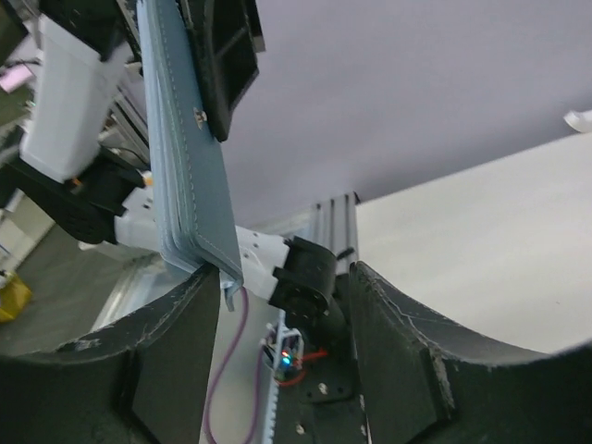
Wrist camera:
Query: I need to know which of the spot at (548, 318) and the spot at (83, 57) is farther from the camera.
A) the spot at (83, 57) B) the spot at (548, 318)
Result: B
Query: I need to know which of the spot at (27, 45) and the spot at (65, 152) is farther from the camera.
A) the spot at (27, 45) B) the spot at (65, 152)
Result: A
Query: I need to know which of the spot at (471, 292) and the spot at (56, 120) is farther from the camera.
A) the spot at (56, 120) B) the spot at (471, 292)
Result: B
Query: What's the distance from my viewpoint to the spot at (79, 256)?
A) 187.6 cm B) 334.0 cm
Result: B
